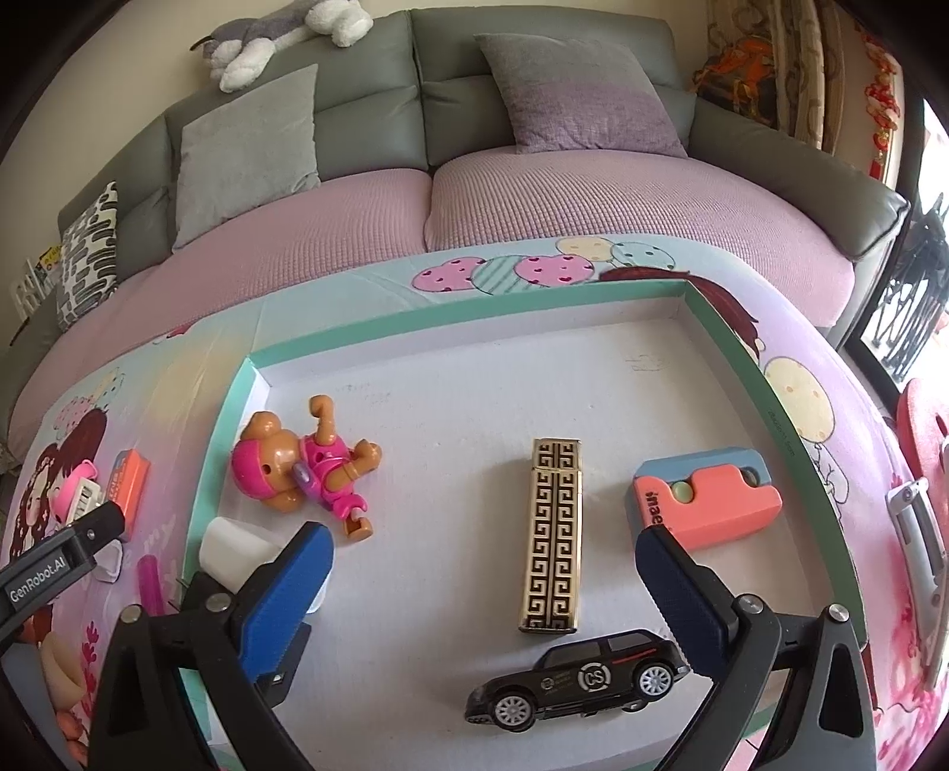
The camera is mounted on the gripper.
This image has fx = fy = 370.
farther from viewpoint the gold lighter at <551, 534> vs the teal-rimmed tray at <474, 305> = teal-rimmed tray
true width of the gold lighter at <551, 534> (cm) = 2.0
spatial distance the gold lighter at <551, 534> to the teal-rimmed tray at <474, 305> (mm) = 132
